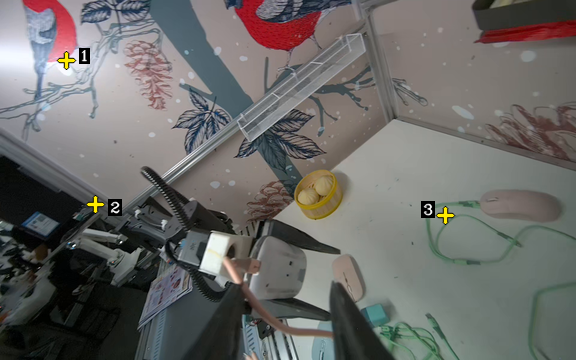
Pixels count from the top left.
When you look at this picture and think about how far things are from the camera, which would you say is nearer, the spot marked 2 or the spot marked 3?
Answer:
The spot marked 3
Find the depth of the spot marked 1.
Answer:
19.6 inches
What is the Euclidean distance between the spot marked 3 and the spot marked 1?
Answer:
39.4 inches
